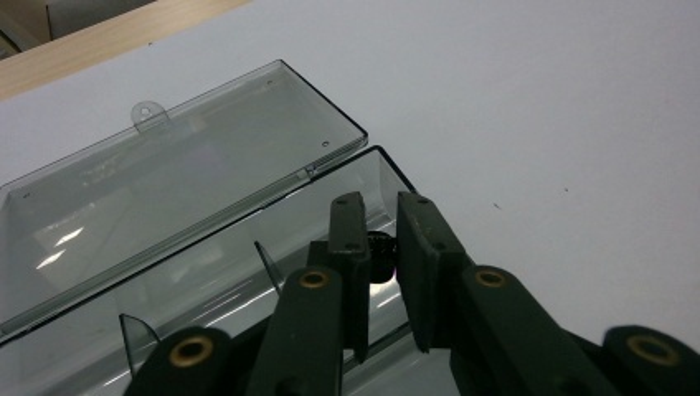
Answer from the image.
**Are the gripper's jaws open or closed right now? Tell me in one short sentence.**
The gripper is nearly closed, with a small dark object between its jaws.

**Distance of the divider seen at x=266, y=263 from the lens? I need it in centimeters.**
15.5

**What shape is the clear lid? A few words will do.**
A long, flat rectangle

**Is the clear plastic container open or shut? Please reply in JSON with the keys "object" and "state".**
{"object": "clear plastic container", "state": "open"}

